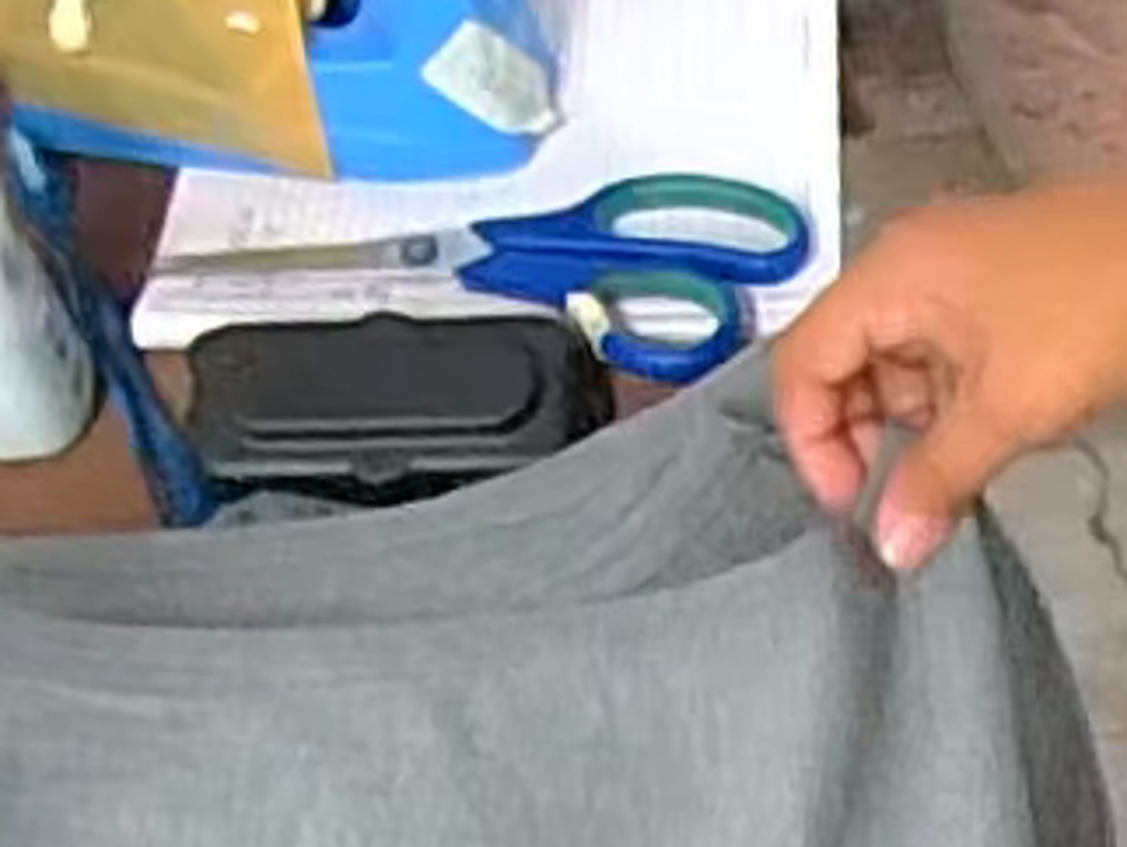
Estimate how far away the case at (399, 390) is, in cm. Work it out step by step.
Edges: (185, 420), (611, 388)
Real size ≈ 11.9 cm
Size in the image = √((611 − 185)² + (420 − 388)²) = 427 px
Focal length ≈ 1940 px
Depth = focal length × real size / size in the image = 1940 × 11.9 / 427 = 54.1 cm
